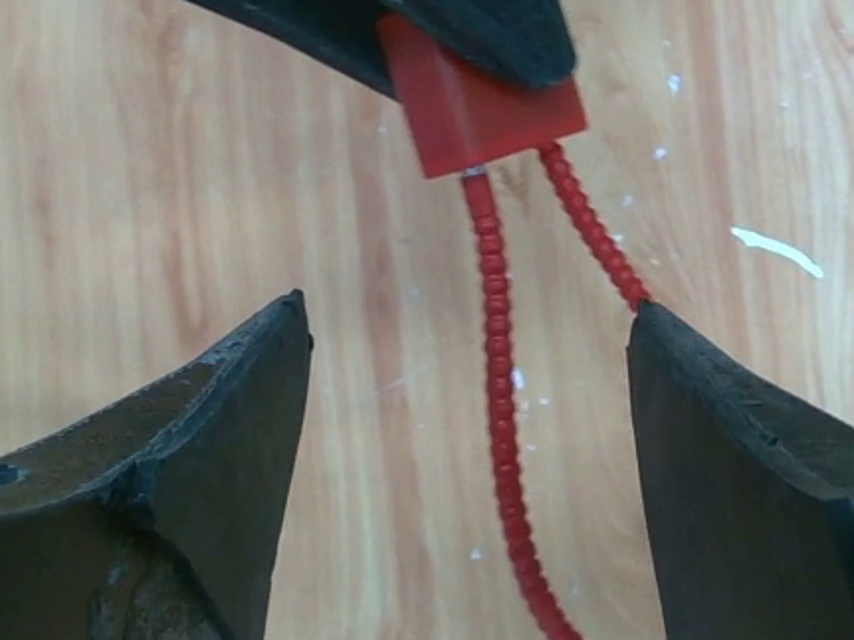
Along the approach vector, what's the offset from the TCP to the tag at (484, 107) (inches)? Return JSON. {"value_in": 1.1}
